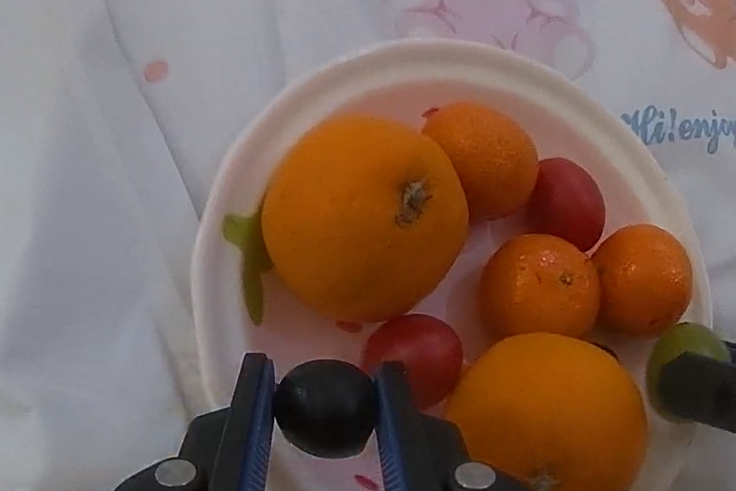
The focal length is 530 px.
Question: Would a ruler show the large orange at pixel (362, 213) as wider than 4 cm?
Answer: Yep.

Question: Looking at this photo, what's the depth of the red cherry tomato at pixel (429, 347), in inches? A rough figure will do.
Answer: It's 6 in away.

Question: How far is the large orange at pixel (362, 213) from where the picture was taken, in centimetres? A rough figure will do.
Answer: I'd say 14 cm.

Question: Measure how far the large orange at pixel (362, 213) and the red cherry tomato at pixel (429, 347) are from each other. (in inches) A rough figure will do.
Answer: Roughly 2 in in a straight line.

